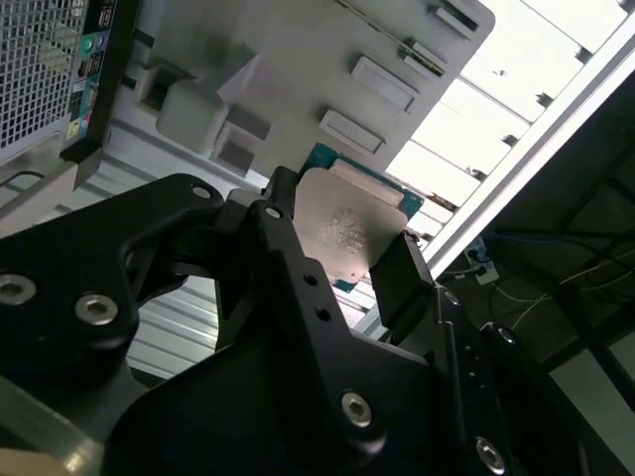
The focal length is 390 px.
The spot at x=609, y=44 from the cpu at x=347, y=233, distance?
Answer: 11.9 inches
Say which is more distant from the camera: the cpu at x=347, y=233 or the spot at x=609, y=373.
Answer: the spot at x=609, y=373
What's the camera's distance to the spot at x=609, y=44?
Answer: 11.8 inches
Please tell me the depth of the spot at x=554, y=415 as seen from the camera.
Answer: 3.5 inches
